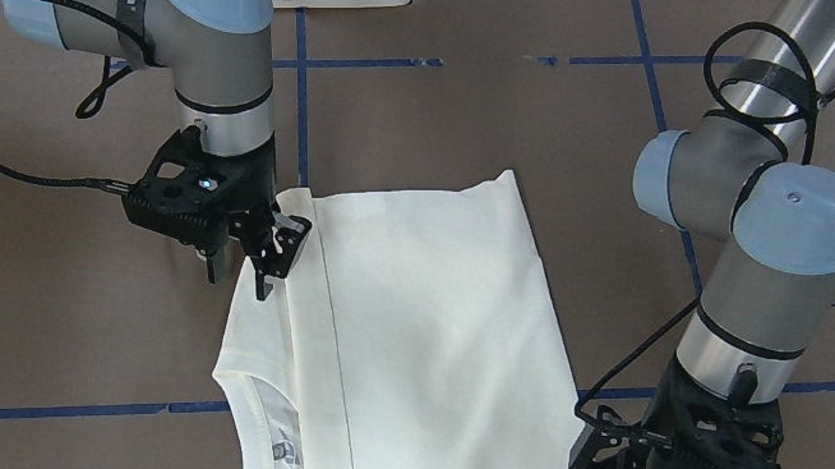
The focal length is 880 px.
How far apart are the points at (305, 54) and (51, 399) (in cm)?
47.0
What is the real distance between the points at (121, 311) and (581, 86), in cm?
56.6
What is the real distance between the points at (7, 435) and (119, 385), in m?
0.108
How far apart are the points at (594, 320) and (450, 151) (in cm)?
24.0
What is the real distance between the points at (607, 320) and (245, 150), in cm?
41.3
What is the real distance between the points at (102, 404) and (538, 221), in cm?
47.2
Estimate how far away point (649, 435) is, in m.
0.662
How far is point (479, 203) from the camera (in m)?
0.905
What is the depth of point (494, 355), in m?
0.850
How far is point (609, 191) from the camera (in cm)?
94.7
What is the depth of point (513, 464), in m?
0.808
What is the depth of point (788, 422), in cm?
84.5
